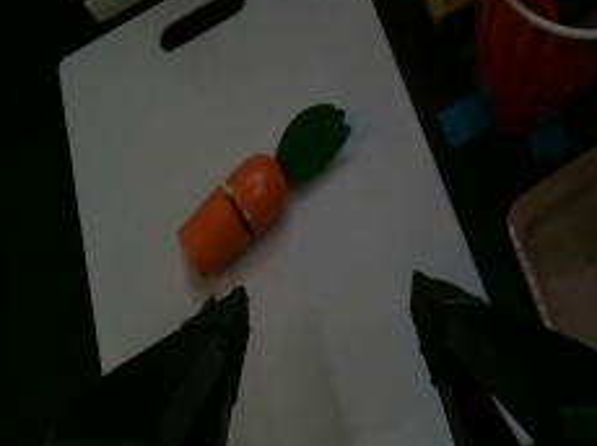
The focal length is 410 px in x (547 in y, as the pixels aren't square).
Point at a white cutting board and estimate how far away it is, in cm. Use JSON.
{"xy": [162, 154], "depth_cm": 32.4}
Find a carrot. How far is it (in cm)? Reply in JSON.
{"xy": [250, 200], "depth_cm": 26.7}
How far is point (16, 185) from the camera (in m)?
0.34
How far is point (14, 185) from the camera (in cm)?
34.0
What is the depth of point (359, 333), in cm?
27.0
